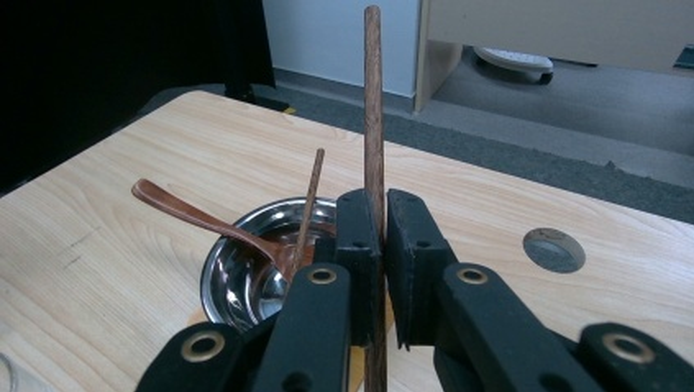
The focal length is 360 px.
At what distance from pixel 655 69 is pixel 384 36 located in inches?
35.67

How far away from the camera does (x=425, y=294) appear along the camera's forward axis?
0.08m

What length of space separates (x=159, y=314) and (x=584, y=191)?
129.5 centimetres

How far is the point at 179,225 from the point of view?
357mm

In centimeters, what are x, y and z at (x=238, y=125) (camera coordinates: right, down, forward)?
(-14.8, -9.6, 48.6)

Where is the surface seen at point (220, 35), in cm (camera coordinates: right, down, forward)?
(-48.6, -61.9, 136.5)

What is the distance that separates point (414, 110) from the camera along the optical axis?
1577 mm

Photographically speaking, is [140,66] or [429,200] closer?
[429,200]

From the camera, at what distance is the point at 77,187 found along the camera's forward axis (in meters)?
0.41

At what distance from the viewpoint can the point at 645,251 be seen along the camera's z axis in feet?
1.00

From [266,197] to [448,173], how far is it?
0.20m

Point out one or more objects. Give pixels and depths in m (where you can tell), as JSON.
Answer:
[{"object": "brown spoon", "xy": [197, 218], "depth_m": 0.271}, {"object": "long wooden chopstick", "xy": [373, 115]}]

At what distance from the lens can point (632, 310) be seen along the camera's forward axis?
0.27m

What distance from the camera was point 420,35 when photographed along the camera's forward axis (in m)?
1.37

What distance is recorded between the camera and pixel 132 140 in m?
0.48

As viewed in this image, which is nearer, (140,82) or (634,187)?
(634,187)

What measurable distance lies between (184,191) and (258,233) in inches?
6.00

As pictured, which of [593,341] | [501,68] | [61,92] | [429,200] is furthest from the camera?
[501,68]
